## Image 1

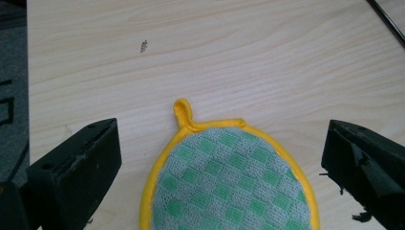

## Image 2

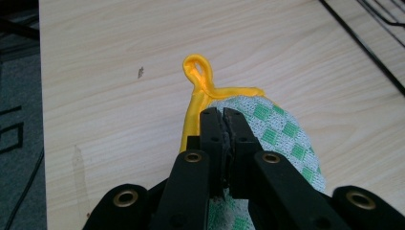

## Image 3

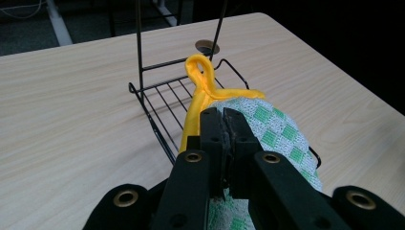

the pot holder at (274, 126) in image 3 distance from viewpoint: 5 inches
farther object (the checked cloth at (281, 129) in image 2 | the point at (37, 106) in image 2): the point at (37, 106) in image 2
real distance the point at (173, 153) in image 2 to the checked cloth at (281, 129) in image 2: 4 inches
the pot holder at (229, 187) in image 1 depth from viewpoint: 5 inches
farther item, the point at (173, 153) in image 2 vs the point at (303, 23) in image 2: the point at (303, 23) in image 2
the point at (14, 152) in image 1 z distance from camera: 34 inches
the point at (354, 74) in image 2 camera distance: 9 inches
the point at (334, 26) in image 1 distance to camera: 9 inches
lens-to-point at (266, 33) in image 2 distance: 11 inches
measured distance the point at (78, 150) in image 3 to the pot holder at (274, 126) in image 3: 9 inches
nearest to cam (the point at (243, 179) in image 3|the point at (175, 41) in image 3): the point at (243, 179) in image 3
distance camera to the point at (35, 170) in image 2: 36 inches
